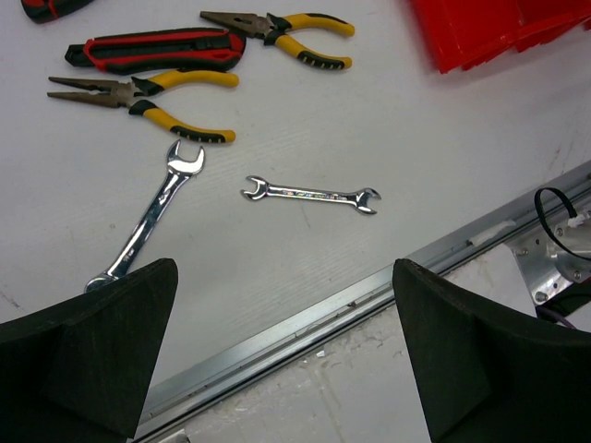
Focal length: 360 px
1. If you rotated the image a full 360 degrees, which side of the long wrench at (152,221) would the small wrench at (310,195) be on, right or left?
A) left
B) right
B) right
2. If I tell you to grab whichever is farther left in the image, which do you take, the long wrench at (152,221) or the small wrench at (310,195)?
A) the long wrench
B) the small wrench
A) the long wrench
